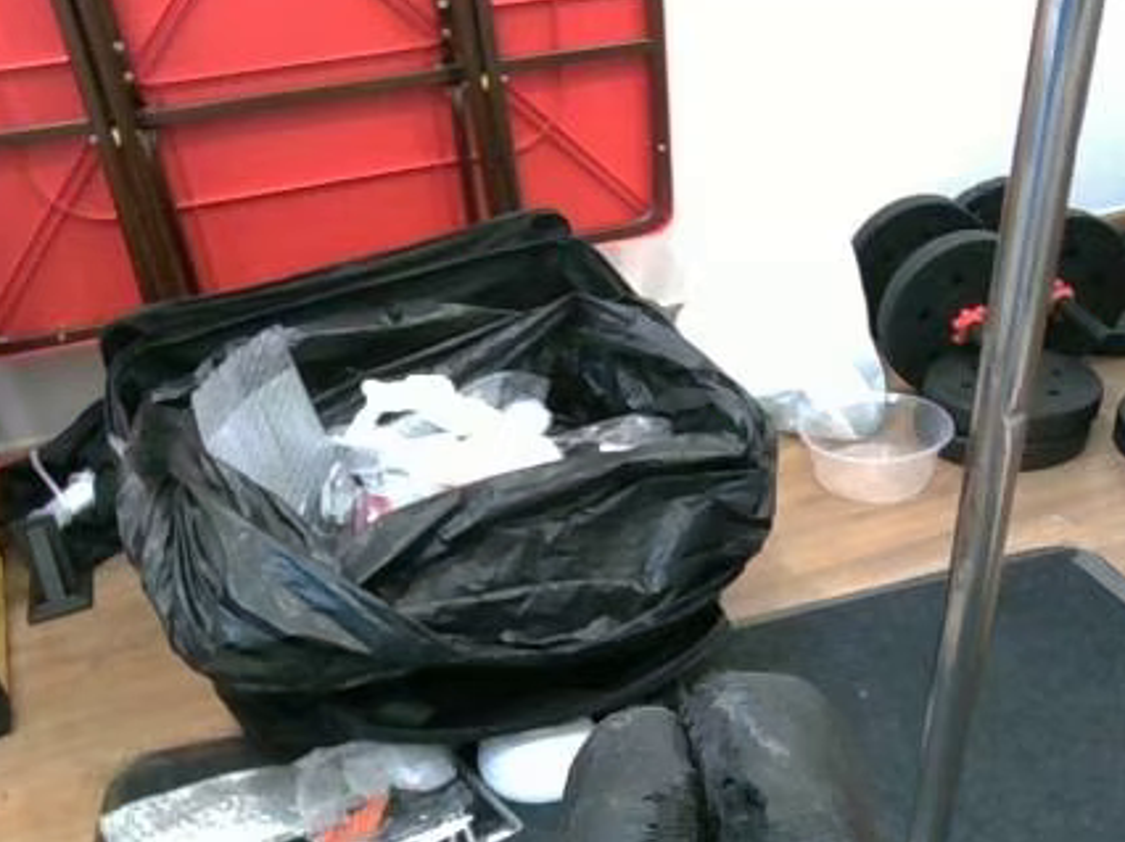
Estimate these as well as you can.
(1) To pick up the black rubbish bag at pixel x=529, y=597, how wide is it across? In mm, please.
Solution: Something like 492 mm.
